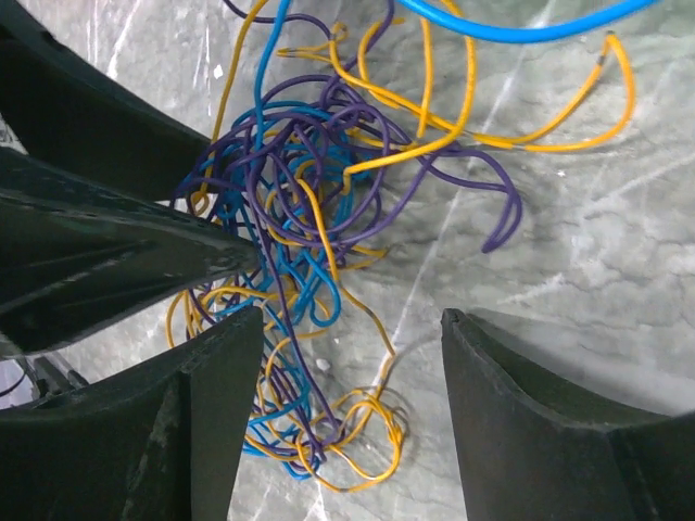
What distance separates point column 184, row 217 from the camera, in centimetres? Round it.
approx. 15 centimetres
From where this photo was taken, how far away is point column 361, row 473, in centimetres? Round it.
approx. 19 centimetres
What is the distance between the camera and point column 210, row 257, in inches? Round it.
approx. 6 inches
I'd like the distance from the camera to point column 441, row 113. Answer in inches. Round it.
approx. 6 inches
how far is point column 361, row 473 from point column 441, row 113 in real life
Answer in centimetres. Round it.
approx. 14 centimetres
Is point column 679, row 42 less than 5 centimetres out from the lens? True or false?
false
